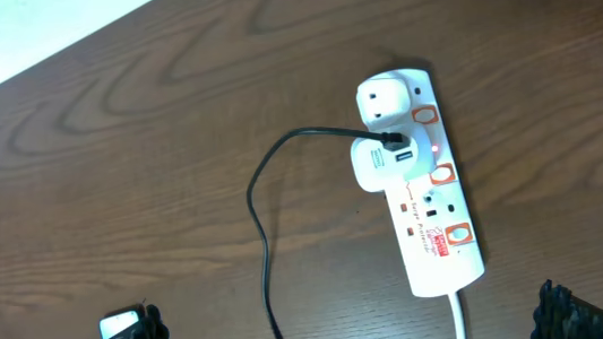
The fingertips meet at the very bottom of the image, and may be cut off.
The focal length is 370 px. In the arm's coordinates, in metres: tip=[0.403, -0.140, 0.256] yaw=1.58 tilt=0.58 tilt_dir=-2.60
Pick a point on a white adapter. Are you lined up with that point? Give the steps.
White adapter: pixel (410, 172)
Where the gripper would land: (428, 258)
Gap right in the image ≈ -0.011 m
Gap up in the image ≈ 0.072 m
Image right, in the arm's axes = (cos(yaw), sin(yaw)) = (cos(1.58), sin(1.58)) = (-0.009, 1.000)
Image up, in the arm's axes = (-sin(yaw), cos(yaw)) = (-1.000, -0.009)
Move = gap right × image right + gap up × image up = -0.011 × (-0.009, 1.000) + 0.072 × (-1.000, -0.009) = (-0.072, -0.012) m
New position = tip + move = (0.403, -0.140) + (-0.072, -0.012) = (0.331, -0.152) m
Length of the move = √((-0.072)² + (-0.012)²) = 0.073 m
Lined up (within 0.02 m)? 0.073 ≥ 0.02, so no
